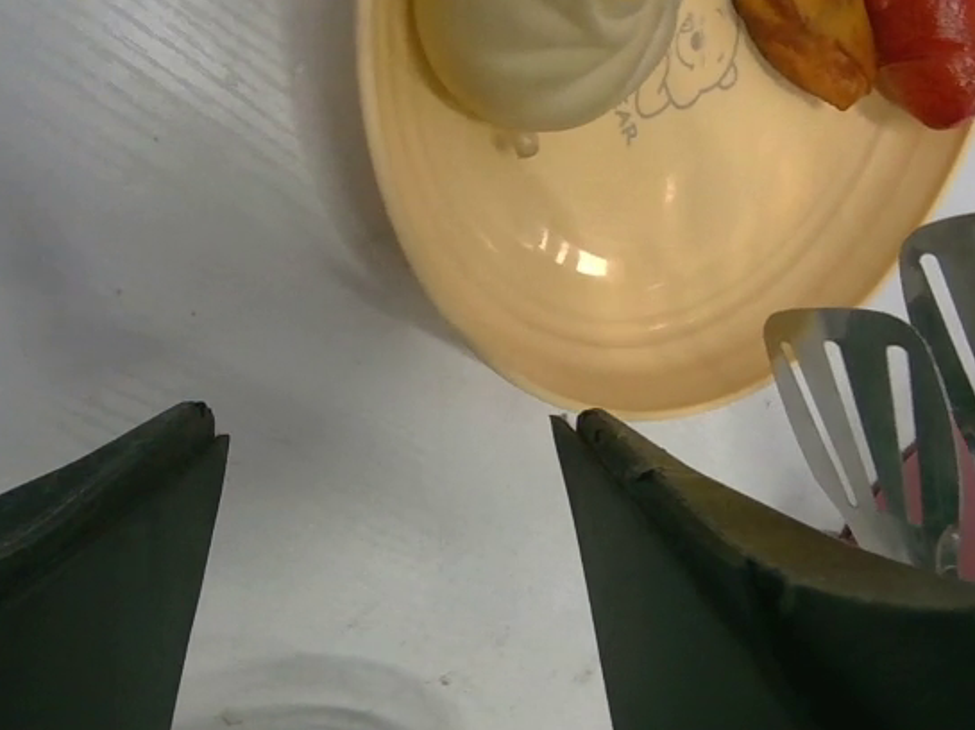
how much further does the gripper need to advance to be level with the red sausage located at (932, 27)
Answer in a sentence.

The axial distance from the jaws to the red sausage located at (932, 27) is 4.3 in.

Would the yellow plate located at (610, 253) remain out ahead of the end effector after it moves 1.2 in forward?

yes

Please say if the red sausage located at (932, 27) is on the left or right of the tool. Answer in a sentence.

To center on the red sausage located at (932, 27), the arm must translate right.

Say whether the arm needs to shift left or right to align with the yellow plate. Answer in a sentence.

In this image, the yellow plate sits on the gripper's right.

